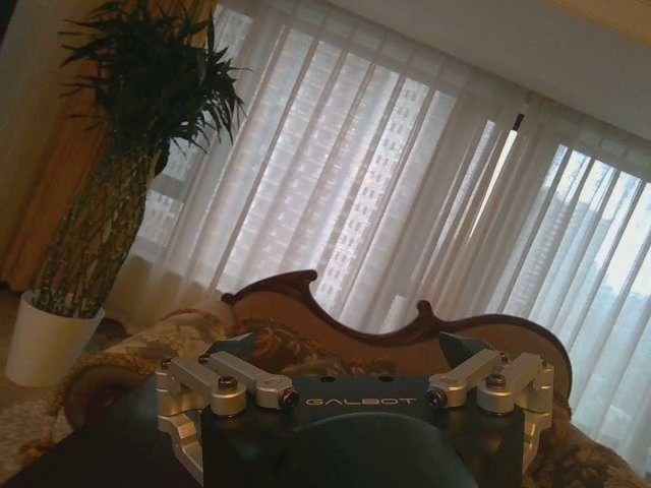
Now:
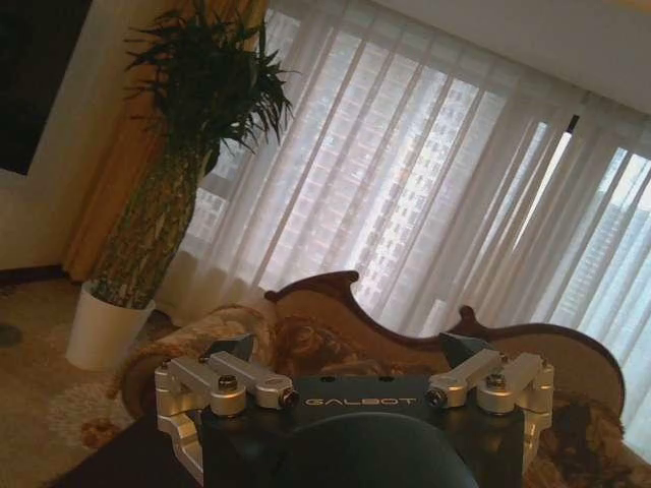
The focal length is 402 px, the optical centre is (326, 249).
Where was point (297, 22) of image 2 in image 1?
[248, 19]
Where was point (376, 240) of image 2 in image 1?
[335, 238]
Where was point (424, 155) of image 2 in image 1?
[381, 153]
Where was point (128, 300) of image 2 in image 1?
[75, 309]
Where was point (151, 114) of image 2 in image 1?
[93, 112]
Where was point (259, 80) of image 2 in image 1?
[209, 78]
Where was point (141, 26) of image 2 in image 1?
[78, 19]
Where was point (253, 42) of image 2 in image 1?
[201, 38]
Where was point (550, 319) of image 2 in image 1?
[504, 310]
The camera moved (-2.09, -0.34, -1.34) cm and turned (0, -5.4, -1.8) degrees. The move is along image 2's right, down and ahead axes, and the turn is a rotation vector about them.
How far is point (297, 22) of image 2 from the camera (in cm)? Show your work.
Same point in image 1: (248, 19)
Lens distortion: small
Without the rotation = (248, 19) rotated by (0, 5.4, 1.8) degrees = (294, 20)
Disparity in x = 294 − 297 = -3 px, too small to triangulate
Estimated depth ≈ 249.0 cm
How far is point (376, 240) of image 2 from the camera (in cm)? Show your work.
Same point in image 1: (335, 238)
Lens distortion: small
Without the rotation = (335, 238) rotated by (0, 5.4, 1.8) degrees = (373, 239)
Disparity in x = 373 − 376 = -3 px, too small to triangulate
Estimated depth ≈ 248.3 cm
